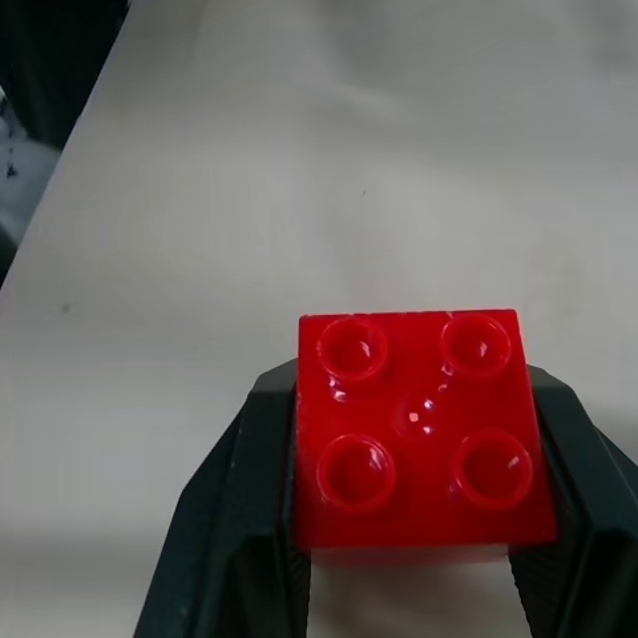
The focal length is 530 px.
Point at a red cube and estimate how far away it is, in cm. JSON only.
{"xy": [423, 428], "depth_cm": 6.8}
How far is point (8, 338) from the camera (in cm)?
11.8
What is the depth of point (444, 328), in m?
0.071
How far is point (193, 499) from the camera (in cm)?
6.3
